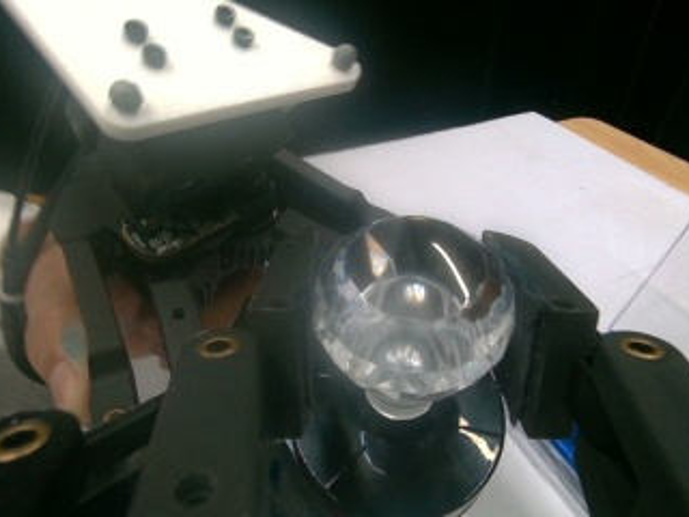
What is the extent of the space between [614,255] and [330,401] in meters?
0.343

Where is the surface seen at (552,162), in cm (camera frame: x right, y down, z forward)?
(21.6, -10.0, 47.6)

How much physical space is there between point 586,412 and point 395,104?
49.59 inches

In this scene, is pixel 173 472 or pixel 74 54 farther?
pixel 74 54

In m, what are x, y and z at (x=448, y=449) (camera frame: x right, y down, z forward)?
(0.020, 0.037, 0.089)

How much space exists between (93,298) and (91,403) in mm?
28

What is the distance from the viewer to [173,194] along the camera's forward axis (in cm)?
14.1

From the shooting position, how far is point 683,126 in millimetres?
1284

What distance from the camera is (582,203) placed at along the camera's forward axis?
0.416m

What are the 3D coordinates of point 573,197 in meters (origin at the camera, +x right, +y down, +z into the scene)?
(0.213, -0.057, 0.425)

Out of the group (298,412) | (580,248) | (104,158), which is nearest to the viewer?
(298,412)

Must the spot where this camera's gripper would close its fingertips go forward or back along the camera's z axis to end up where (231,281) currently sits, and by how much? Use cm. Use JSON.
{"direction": "forward", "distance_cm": 4.6}

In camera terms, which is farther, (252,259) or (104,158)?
(252,259)

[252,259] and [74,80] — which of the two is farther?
[252,259]

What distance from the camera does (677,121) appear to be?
1284mm

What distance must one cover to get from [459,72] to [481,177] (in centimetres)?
97.9

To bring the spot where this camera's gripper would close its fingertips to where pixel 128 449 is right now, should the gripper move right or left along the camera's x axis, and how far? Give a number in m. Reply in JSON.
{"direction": "left", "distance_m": 0.044}

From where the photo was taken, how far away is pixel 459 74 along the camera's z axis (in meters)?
1.309

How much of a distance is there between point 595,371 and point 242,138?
0.116 meters

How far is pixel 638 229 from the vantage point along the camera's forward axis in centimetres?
38.3

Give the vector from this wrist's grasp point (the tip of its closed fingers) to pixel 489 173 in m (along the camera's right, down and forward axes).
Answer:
(0.132, -0.091, 0.349)

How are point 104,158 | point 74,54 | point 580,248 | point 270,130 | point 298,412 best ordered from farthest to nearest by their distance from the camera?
1. point 580,248
2. point 270,130
3. point 104,158
4. point 74,54
5. point 298,412

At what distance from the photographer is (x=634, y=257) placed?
35.6 centimetres

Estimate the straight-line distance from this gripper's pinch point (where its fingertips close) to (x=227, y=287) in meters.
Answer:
0.069

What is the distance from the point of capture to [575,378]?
0.243 ft

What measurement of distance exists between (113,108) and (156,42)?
2.1cm

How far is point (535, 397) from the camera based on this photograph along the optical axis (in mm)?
78
